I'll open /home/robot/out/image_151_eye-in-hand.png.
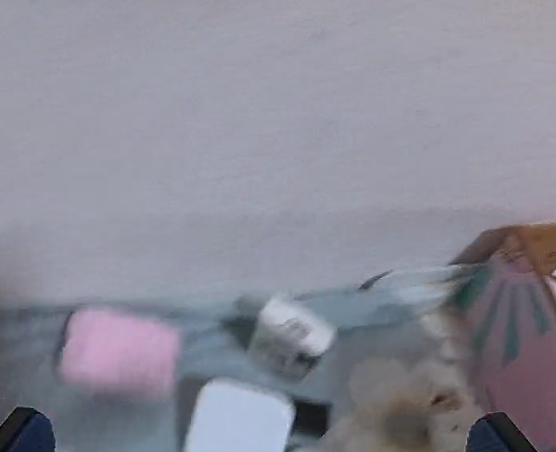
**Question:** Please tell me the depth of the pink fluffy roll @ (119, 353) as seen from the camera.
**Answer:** Approx. 313 mm.

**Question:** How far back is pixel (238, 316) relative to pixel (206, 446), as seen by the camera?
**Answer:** Approx. 75 mm.

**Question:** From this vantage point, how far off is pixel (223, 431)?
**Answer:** Approx. 303 mm.

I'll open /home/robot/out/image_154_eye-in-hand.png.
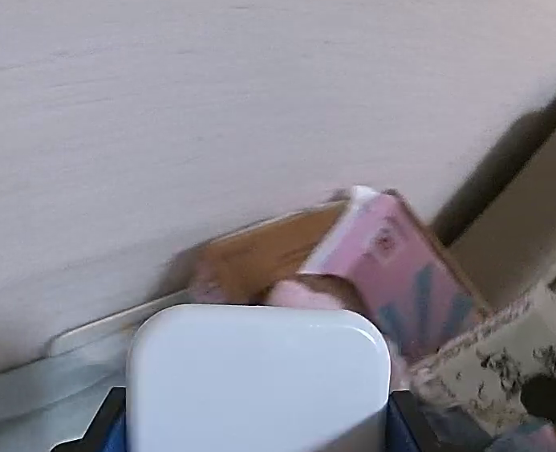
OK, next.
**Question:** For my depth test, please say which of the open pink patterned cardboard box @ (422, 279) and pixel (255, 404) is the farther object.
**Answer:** The open pink patterned cardboard box @ (422, 279).

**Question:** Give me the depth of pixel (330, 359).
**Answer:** Approx. 108 mm.

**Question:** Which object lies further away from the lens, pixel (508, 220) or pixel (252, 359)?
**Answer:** Pixel (508, 220).

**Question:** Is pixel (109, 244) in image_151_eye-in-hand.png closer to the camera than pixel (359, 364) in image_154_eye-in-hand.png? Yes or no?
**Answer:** No.

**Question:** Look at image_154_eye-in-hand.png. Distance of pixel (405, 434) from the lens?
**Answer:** Approx. 98 mm.

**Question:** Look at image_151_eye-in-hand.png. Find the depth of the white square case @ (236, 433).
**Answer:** Approx. 302 mm.

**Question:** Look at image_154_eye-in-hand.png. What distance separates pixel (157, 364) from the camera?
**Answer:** Approx. 103 mm.

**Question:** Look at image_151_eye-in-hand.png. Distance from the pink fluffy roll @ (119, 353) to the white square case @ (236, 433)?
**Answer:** Approx. 95 mm.

